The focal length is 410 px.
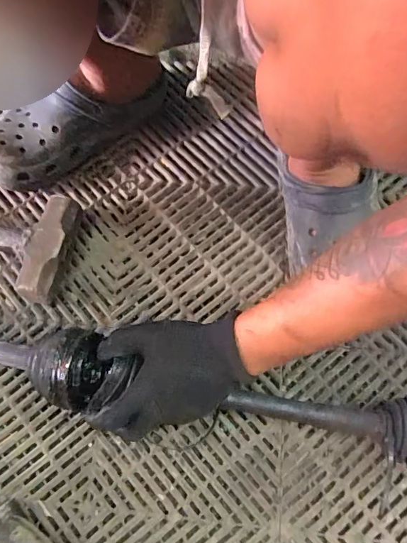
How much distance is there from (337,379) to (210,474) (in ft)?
0.579

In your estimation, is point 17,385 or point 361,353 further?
point 361,353

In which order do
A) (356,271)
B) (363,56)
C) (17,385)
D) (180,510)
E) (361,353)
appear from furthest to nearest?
(361,353)
(17,385)
(180,510)
(356,271)
(363,56)

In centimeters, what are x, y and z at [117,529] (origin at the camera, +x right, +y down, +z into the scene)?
(-8.7, 26.5, 37.5)

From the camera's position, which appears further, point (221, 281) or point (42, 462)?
point (221, 281)

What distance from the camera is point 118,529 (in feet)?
1.232

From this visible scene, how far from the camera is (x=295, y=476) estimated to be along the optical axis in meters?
0.416

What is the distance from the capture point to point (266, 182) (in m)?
0.567

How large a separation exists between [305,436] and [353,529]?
0.100 meters

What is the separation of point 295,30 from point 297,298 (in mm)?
170

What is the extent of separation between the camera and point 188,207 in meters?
0.549

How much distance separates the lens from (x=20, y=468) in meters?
0.392

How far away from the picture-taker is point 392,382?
1.530 ft

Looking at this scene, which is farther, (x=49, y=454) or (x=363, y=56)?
(x=49, y=454)

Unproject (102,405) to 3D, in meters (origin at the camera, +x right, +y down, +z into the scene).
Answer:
(-0.093, 0.124, 0.356)

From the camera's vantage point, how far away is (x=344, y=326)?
0.301m

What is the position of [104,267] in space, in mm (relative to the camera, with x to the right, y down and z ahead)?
(-123, -2, 506)

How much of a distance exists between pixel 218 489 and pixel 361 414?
163 millimetres

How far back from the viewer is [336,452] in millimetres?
430

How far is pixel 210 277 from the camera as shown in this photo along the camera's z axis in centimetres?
51.0

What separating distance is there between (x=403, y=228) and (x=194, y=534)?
0.334 m

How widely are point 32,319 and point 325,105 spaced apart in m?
0.389

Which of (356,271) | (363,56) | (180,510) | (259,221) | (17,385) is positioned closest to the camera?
(363,56)
